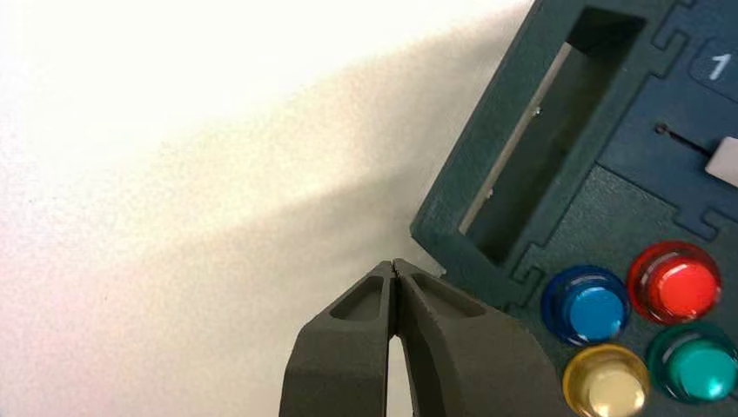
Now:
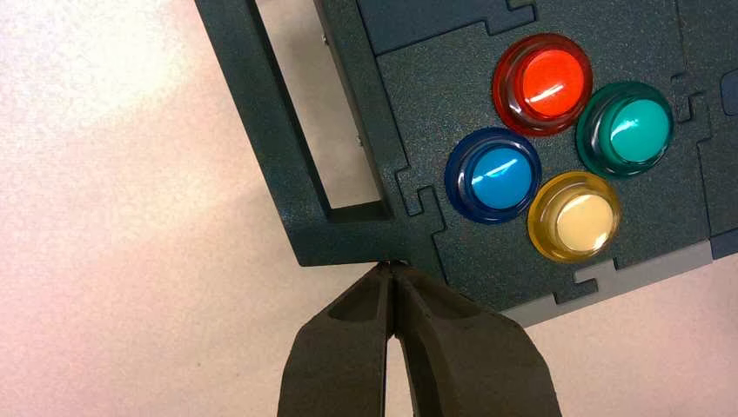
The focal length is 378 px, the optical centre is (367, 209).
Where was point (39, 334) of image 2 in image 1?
[289, 307]
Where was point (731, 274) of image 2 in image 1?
out of view
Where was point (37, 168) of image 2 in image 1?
[322, 166]
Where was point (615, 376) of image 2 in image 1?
out of view
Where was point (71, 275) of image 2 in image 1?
[326, 260]
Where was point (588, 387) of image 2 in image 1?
out of view
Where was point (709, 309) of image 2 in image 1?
out of view
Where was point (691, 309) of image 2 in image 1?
out of view
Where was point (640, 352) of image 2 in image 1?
out of view
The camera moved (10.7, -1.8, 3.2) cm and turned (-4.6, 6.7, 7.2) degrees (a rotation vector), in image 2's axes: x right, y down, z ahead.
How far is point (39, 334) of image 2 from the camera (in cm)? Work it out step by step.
Same point in image 1: (289, 307)
Lens distortion: small
Corrected for the turn = (289, 307) rotated by (4.6, -6.7, -7.2) degrees = (255, 289)
Disparity in x = 255 - 39 = 216 px
Pixels from centre = 255 - 367 = -112 px
Depth = (focal length * move right - pixels from centre * move ahead) / disparity = (378 * 10.7 - (-112) * 3.2) / 216 = (4044.6 - (-358.4)) / 216 = 4403 / 216 = 20.4 cm
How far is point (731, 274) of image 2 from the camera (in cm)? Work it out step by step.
Same point in image 1: out of view, so can't triangulate
Depth by eye: about 22.8 cm
